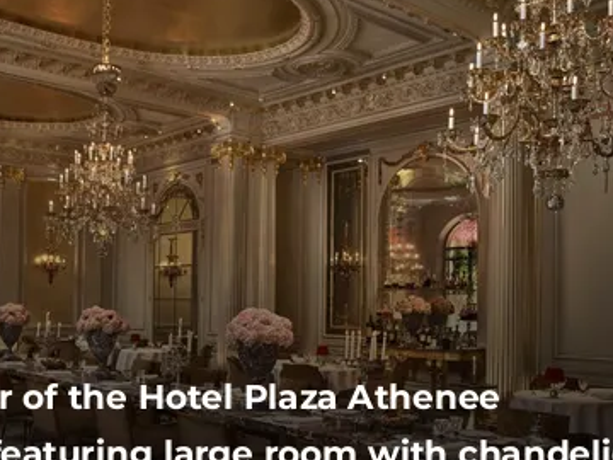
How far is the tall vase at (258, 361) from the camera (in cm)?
557.4
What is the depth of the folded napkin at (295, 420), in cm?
503.1
